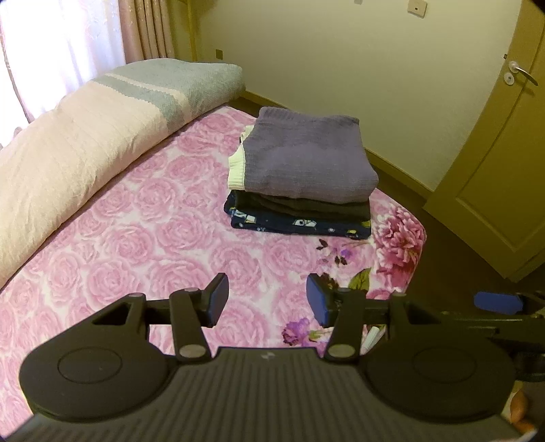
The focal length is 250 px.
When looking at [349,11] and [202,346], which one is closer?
[202,346]

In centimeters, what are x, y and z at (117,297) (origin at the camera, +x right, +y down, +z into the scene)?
(-32.4, 16.8, 46.1)

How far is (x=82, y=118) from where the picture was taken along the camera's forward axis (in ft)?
2.27

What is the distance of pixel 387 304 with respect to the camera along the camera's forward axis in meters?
0.09

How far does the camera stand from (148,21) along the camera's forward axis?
1217mm

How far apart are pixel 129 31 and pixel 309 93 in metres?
1.33

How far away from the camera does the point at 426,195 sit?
1.34 m

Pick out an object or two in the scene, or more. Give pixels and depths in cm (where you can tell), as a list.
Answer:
- door (503, 170)
- purple knit (306, 160): 48.6 cm
- pink rose blanket (137, 244): 54.0 cm

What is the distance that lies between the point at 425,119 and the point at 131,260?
142.9cm

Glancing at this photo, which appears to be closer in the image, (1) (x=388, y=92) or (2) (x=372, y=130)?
(1) (x=388, y=92)

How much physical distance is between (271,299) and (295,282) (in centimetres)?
5.9

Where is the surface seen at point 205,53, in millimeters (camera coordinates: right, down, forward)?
(-548, -1472, 1864)

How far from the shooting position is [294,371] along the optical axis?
54 millimetres

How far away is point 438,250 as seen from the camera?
1.17m

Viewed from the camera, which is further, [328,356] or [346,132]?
[346,132]

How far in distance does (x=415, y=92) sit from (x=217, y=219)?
46.99 inches

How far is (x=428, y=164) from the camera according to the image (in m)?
1.24

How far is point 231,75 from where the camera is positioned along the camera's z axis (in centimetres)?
82.9
